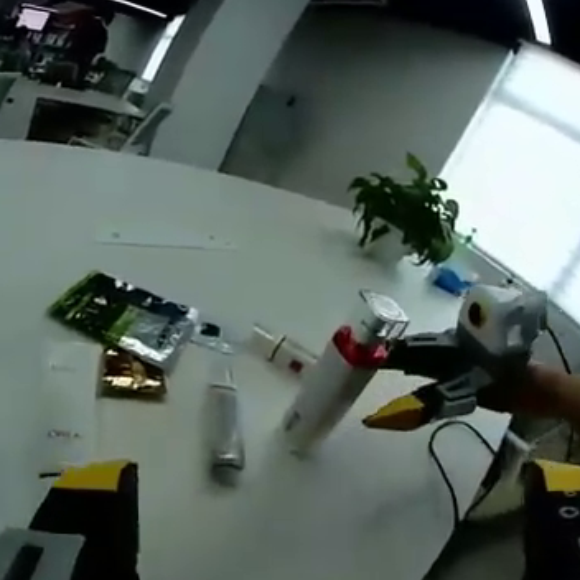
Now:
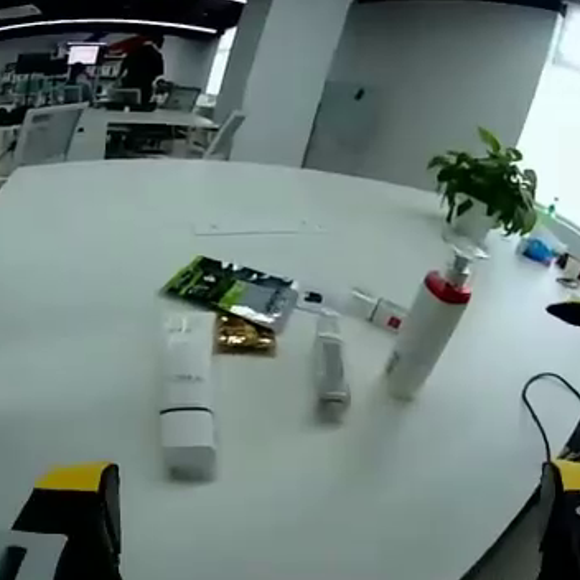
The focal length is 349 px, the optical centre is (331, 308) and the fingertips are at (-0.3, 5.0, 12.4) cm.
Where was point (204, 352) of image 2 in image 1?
[86, 396]
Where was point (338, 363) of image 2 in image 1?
[233, 418]
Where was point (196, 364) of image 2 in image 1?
[76, 413]
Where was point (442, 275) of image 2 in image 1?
[354, 335]
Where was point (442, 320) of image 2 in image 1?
[349, 383]
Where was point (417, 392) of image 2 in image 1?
[317, 449]
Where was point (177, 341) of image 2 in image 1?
[57, 381]
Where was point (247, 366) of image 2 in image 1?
[134, 415]
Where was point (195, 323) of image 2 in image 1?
[79, 358]
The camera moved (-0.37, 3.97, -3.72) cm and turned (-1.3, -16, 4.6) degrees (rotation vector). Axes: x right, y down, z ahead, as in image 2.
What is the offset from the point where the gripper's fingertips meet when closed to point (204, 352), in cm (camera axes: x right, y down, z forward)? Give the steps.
Match in image 1: (86, 396)
Lens distortion: too large to triangulate
Estimated depth ≈ 30.9 cm
Right of the camera ≈ -11.8 cm
Down from the camera ≈ 4.0 cm
From the fingertips = (right, down, depth) − fingertips = (-11.8, 4.0, 30.9) − (-0.3, 5.0, 12.4) = (-11.5, -1.0, 18.5) cm
Between the fingers? no
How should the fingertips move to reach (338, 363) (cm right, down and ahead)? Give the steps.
Match in image 1: (233, 418)
Lens distortion: too large to triangulate
Estimated depth ≈ 32.5 cm
Right of the camera = (x − centre x) × depth ÷ focal length = (338 − 331) × 32.5 ÷ 349 = 0.7 cm
Down from the camera = (y − centre y) × depth ÷ focal length = (363 − 308) × 32.5 ÷ 349 = 5.1 cm
From the fingertips = (right, down, depth) − fingertips = (0.7, 5.1, 32.5) − (-0.3, 5.0, 12.4) = (1.0, 0.1, 20.1) cm
Between the fingers? no
